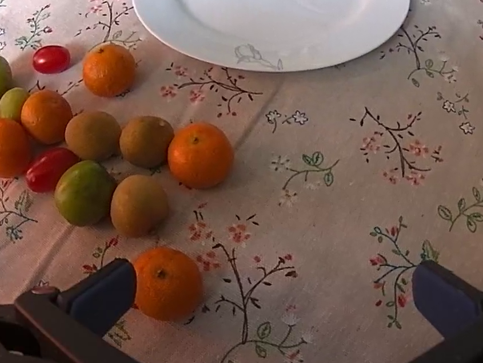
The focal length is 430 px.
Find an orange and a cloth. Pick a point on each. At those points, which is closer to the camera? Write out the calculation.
Orange: pixel (170, 285), depth ≈ 16.5 cm
Cloth: pixel (466, 143), depth ≈ 24.1 cm
Depths: 16.5 < 24.1
Closer: orange
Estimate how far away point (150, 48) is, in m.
0.267
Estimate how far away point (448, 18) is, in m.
0.297
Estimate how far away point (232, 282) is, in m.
0.191
